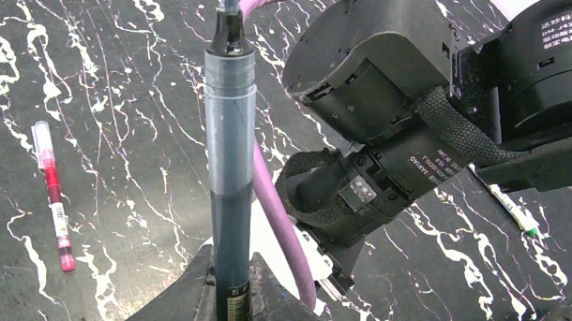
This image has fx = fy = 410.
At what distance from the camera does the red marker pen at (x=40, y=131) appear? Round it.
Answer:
15 inches
